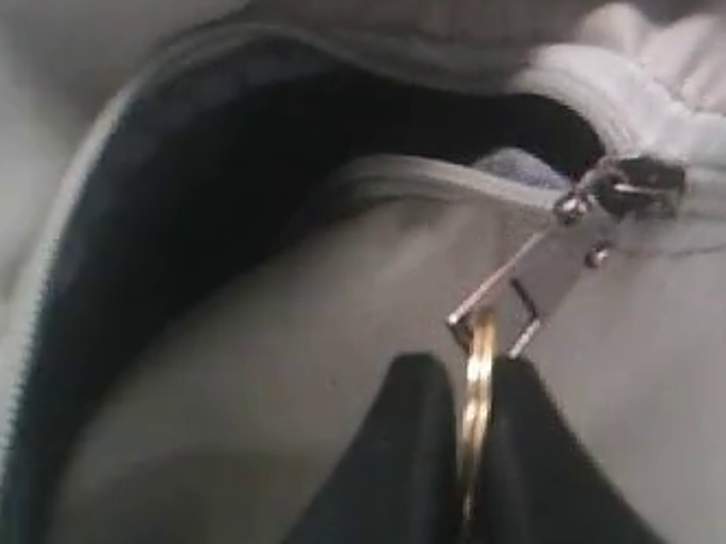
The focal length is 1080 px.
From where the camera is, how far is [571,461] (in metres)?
0.095

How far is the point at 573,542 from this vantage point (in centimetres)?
8.2

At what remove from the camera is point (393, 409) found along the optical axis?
0.106m

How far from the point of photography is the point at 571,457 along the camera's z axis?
96 mm

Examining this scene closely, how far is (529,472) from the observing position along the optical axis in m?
0.093
